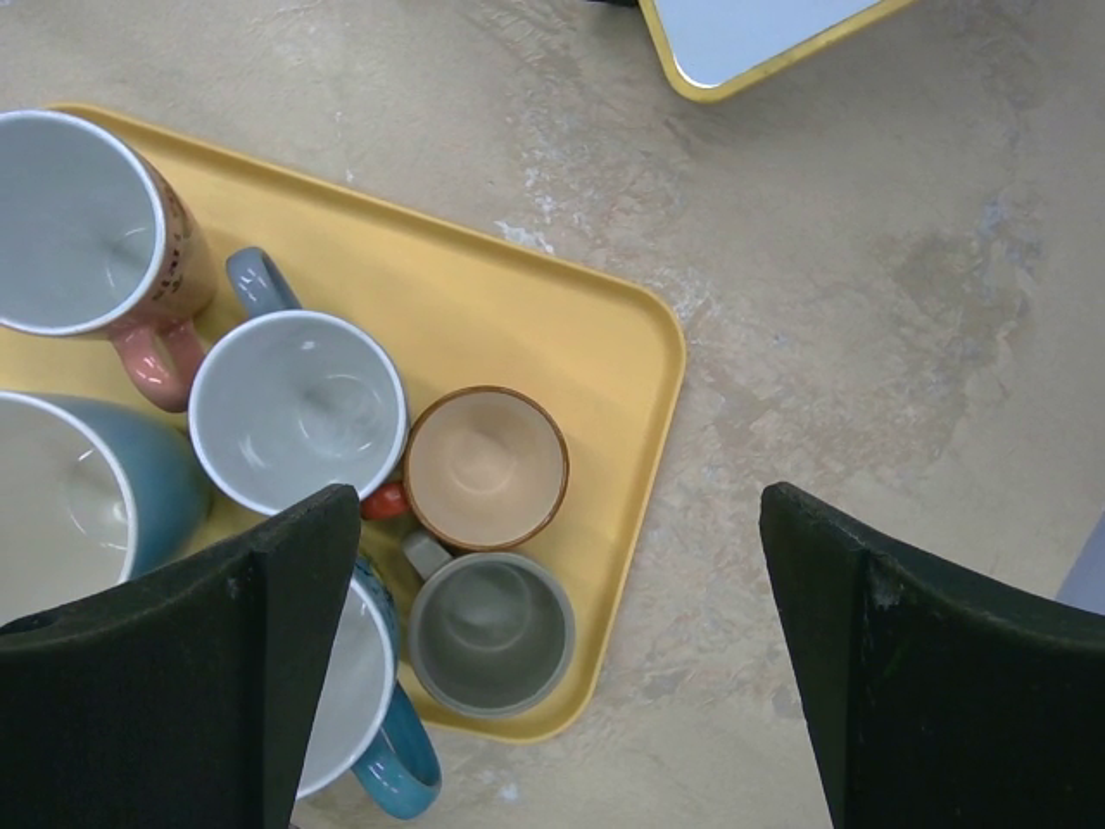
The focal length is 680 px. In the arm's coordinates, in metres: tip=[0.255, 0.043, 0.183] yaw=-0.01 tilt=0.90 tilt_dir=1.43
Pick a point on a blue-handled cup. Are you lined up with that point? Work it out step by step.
Blue-handled cup: pixel (297, 410)
Where the gripper would land, going straight down: (503, 457)
Gap right in the image ≈ -0.083 m
Gap up in the image ≈ 0.021 m
Image right, in the arm's axes = (cos(yaw), sin(yaw)) = (cos(-0.01), sin(-0.01)) = (1.000, -0.010)
Image up, in the arm's axes = (-sin(yaw), cos(yaw)) = (0.010, 1.000)
Move = gap right · image right + gap up · image up = -0.083 · (1.000, -0.010) + 0.021 · (0.010, 1.000) = (-0.083, 0.022) m
Target = tip + move = (0.255, 0.043) + (-0.083, 0.022) = (0.172, 0.065) m
Distance to move = √((-0.083)² + 0.022²) = 0.086 m
Lined up (within 0.02 m)? 0.086 ≥ 0.02, so no
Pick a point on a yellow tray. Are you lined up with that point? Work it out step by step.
Yellow tray: pixel (470, 310)
Where the gripper would land, going straight down: (503, 457)
Gap right in the image ≈ -0.016 m
Gap up in the image ≈ 0.069 m
Image right, in the arm's axes = (cos(yaw), sin(yaw)) = (cos(-0.01), sin(-0.01)) = (1.000, -0.010)
Image up, in the arm's axes = (-sin(yaw), cos(yaw)) = (0.010, 1.000)
Move = gap right · image right + gap up · image up = -0.016 · (1.000, -0.010) + 0.069 · (0.010, 1.000) = (-0.015, 0.069) m
Target = tip + move = (0.255, 0.043) + (-0.015, 0.069) = (0.240, 0.112) m
Distance to move = √((-0.015)² + 0.069²) = 0.071 m
Lined up (within 0.02 m)? 0.071 ≥ 0.02, so no
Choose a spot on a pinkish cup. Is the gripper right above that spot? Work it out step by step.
Pinkish cup: pixel (106, 259)
Where the gripper would land, going straight down: (503, 457)
Gap right in the image ≈ -0.165 m
Gap up in the image ≈ 0.083 m
Image right, in the arm's axes = (cos(yaw), sin(yaw)) = (cos(-0.01), sin(-0.01)) = (1.000, -0.010)
Image up, in the arm's axes = (-sin(yaw), cos(yaw)) = (0.010, 1.000)
Move = gap right · image right + gap up · image up = -0.165 · (1.000, -0.010) + 0.083 · (0.010, 1.000) = (-0.164, 0.085) m
Target = tip + move = (0.255, 0.043) + (-0.164, 0.085) = (0.091, 0.128) m
Distance to move = √((-0.164)² + 0.085²) = 0.185 m
Lined up (within 0.02 m)? 0.185 ≥ 0.02, so no
